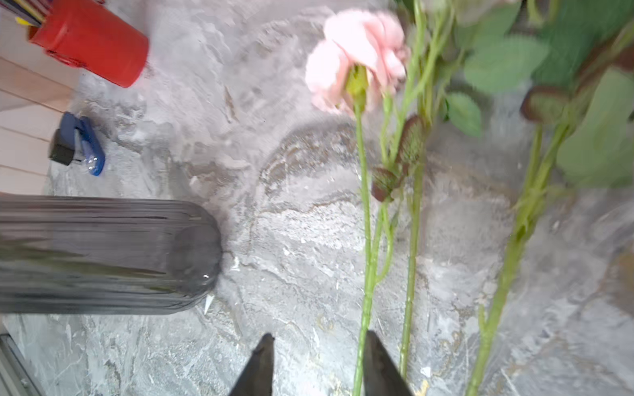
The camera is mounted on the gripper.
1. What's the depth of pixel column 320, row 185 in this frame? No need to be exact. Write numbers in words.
two hundred thirty-six millimetres
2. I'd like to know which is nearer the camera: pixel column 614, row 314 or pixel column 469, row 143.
pixel column 614, row 314
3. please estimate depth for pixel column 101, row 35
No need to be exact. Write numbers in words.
three hundred ninety-two millimetres
